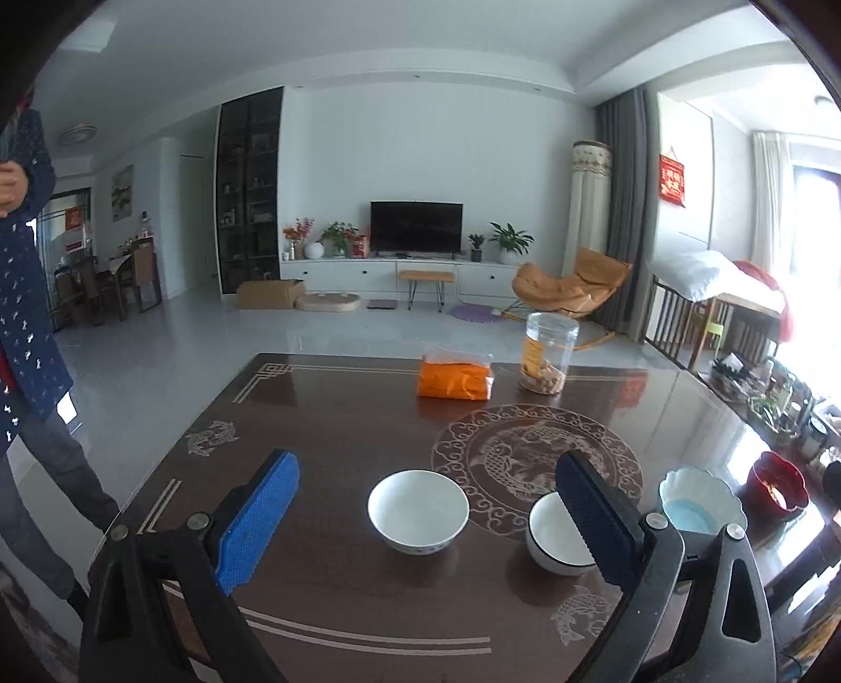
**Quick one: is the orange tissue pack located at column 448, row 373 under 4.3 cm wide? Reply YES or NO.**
NO

